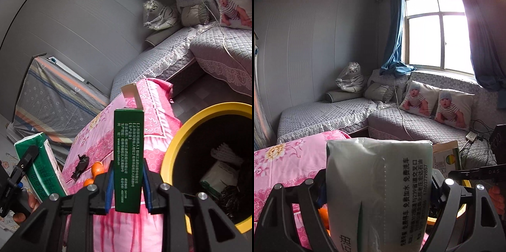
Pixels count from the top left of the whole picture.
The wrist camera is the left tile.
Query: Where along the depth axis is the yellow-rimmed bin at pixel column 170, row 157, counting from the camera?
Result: That's 27.1 cm.
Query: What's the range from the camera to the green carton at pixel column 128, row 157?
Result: 9.9 cm from the camera.
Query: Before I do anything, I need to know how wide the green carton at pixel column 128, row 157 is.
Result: The green carton at pixel column 128, row 157: about 2.4 cm.
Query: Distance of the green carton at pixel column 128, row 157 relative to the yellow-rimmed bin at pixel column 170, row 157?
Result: I get 20.0 cm.
